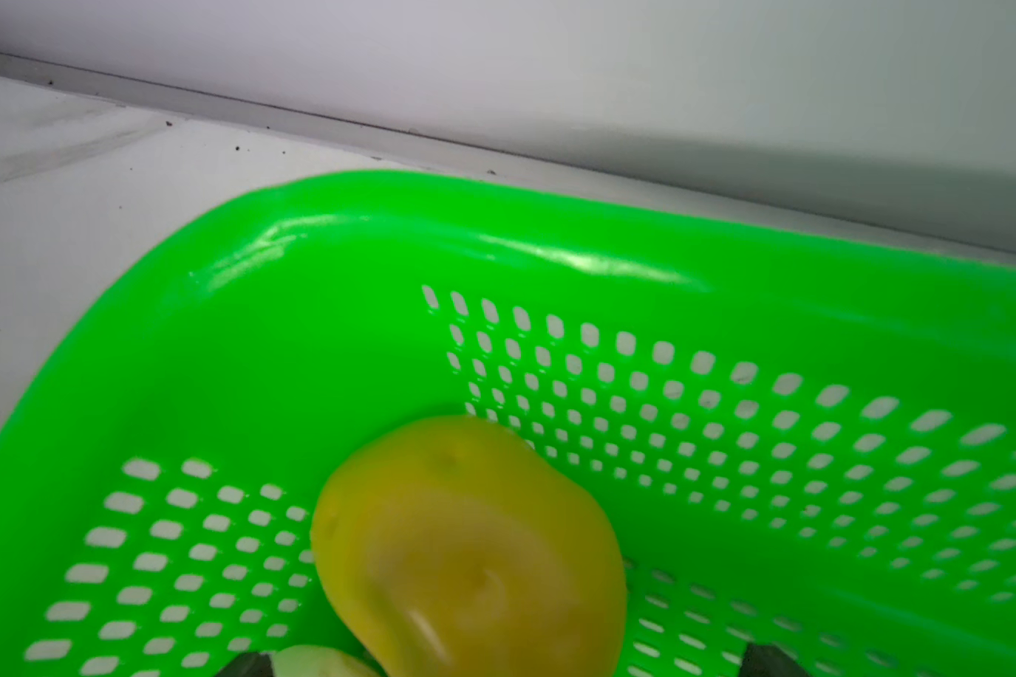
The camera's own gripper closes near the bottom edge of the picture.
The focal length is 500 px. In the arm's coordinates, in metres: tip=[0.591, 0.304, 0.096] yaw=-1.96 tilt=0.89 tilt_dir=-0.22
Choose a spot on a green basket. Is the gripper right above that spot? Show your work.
Green basket: pixel (798, 269)
Where the gripper would land: (512, 666)
Error right in the image: about 0.056 m
Error up in the image: about 0.056 m
Image right, in the arm's axes = (cos(yaw), sin(yaw)) = (cos(-1.96), sin(-1.96)) = (-0.379, -0.925)
Image up, in the arm's axes = (-sin(yaw), cos(yaw)) = (0.925, -0.379)
Move = error right * image right + error up * image up = 0.056 * (-0.379, -0.925) + 0.056 * (0.925, -0.379) = (0.031, -0.073) m
New position = tip + move = (0.591, 0.304) + (0.031, -0.073) = (0.622, 0.231) m
Distance to move = sqrt(0.031^2 + (-0.073)^2) = 0.079 m
Lined up (within 0.02 m)? 0.079 >= 0.02, so no
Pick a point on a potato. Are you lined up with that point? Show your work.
Potato: pixel (467, 568)
Where the gripper would land: (512, 666)
Error right in the image: about -0.009 m
Error up in the image: about 0.019 m
Image right, in the arm's axes = (cos(yaw), sin(yaw)) = (cos(-1.96), sin(-1.96)) = (-0.379, -0.925)
Image up, in the arm's axes = (-sin(yaw), cos(yaw)) = (0.925, -0.379)
Move = error right * image right + error up * image up = -0.009 * (-0.379, -0.925) + 0.019 * (0.925, -0.379) = (0.021, 0.001) m
New position = tip + move = (0.591, 0.304) + (0.021, 0.001) = (0.612, 0.305) m
Distance to move = sqrt(0.021^2 + 0.001^2) = 0.021 m
Lined up (within 0.02 m)? 0.021 >= 0.02, so no
